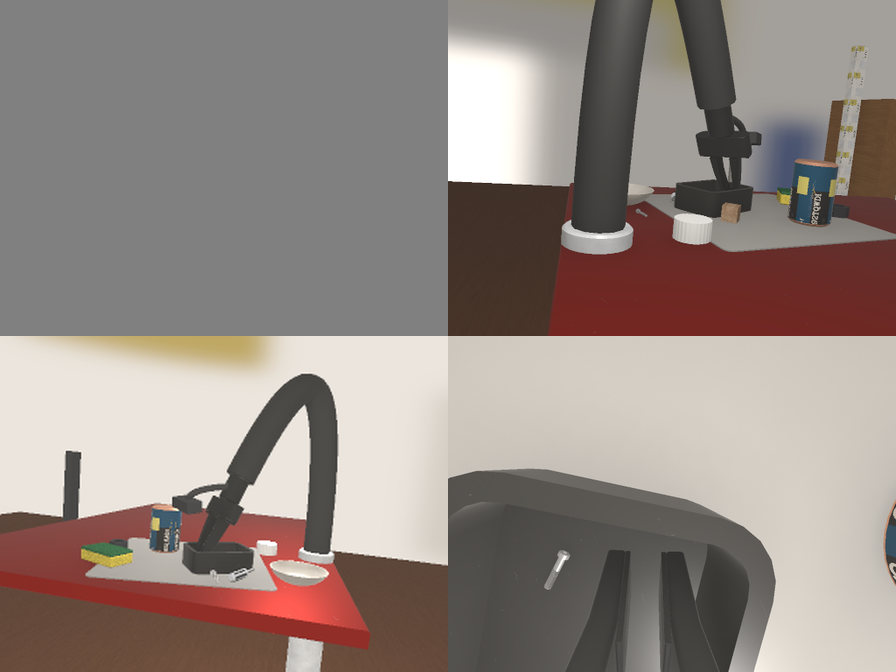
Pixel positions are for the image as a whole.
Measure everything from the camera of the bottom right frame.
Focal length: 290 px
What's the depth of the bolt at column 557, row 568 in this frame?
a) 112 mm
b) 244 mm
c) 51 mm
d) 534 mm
a
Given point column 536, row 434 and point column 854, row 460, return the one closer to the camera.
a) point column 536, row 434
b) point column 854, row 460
a
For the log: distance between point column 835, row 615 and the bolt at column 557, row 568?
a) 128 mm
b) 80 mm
a
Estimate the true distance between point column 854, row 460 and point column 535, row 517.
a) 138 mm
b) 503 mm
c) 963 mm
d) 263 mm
a
